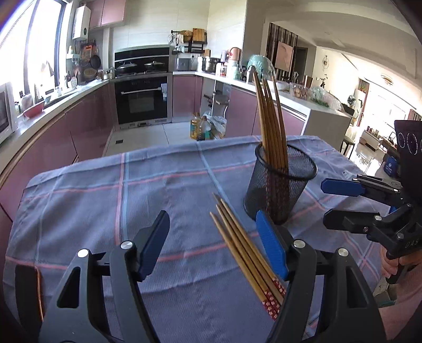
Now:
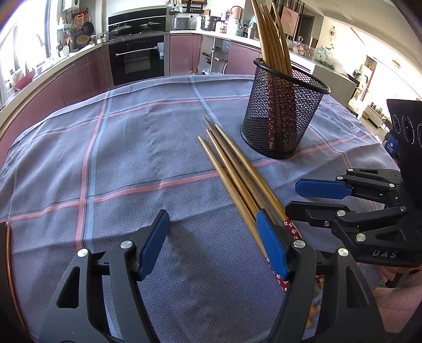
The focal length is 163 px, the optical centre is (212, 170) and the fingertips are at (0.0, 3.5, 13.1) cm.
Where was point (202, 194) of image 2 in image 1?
[215, 260]
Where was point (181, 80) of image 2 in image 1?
[190, 148]
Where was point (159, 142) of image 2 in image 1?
[179, 217]
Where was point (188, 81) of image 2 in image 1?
[196, 148]
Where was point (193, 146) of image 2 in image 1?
[206, 221]
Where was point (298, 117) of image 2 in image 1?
[290, 193]
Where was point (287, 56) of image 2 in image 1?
[283, 136]
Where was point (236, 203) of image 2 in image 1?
[241, 266]
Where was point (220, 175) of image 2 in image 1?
[228, 245]
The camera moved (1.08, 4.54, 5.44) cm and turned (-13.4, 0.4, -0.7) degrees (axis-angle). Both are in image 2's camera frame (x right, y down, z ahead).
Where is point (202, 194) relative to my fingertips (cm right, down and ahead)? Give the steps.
Same point in image 1: (215, 260)
Lens distortion: too large to triangulate
Depth by eye ≈ 14.3 cm
Right of the camera = (x - centre x) * depth / focal length = (202 - 212) * 14.3 / 163 = -0.9 cm
Down from the camera = (y - centre y) * depth / focal length = (194 - 170) * 14.3 / 163 = 2.1 cm
From the fingertips = (right, down, depth) - fingertips = (-0.9, 2.1, 14.3) - (0.0, 3.5, 13.1) = (-0.9, -1.4, 1.2) cm
Between the fingers? no
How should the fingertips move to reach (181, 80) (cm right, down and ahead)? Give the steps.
Same point in image 1: (190, 148)
Lens distortion: too large to triangulate
Depth by eye ≈ 28.3 cm
Right of the camera ≈ -6.3 cm
Down from the camera ≈ -17.9 cm
From the fingertips = (right, down, depth) - fingertips = (-6.3, -17.9, 28.3) - (0.0, 3.5, 13.1) = (-6.3, -21.4, 15.2) cm
Between the fingers? no
